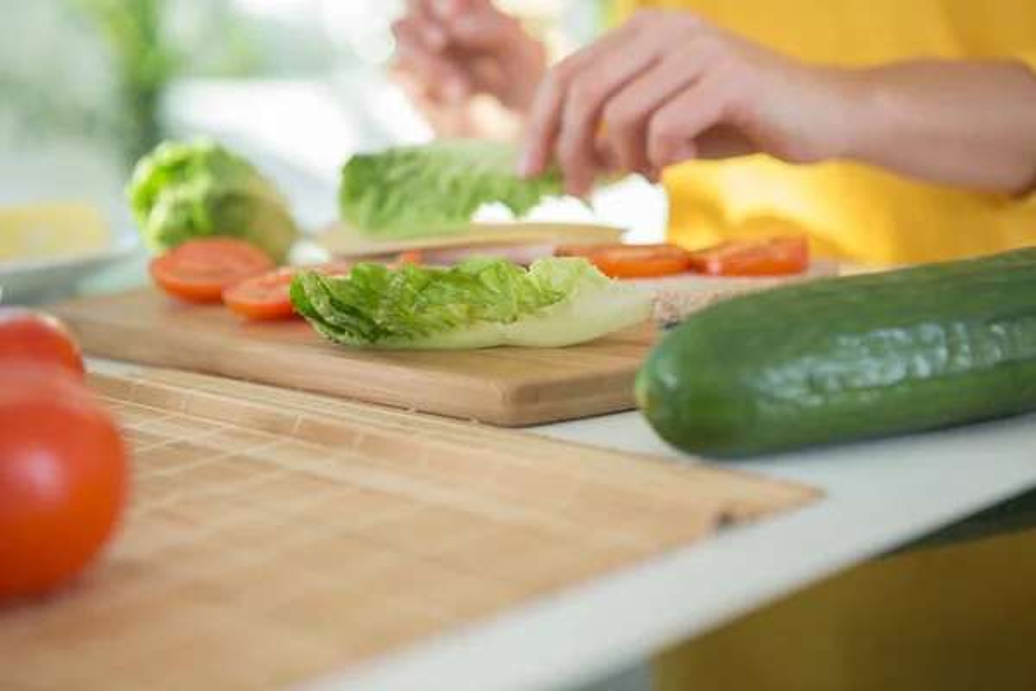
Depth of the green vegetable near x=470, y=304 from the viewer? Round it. 85 cm.
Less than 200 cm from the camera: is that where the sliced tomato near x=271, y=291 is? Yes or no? Yes.
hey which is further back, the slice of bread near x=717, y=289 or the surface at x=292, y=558 The slice of bread near x=717, y=289.
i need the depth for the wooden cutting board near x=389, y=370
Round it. 84 cm.
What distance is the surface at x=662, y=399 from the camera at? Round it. 73 cm.
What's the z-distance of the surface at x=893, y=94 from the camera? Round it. 109 cm.
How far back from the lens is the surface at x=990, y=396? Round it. 76 cm.
